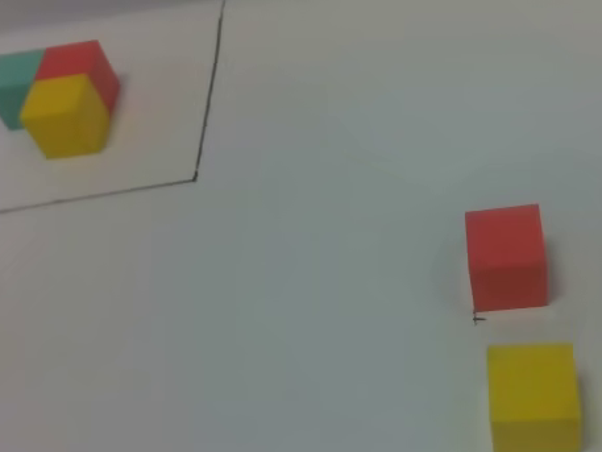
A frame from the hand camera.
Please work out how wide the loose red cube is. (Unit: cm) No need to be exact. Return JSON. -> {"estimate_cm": 4}
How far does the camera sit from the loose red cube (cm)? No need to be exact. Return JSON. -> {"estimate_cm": 41}
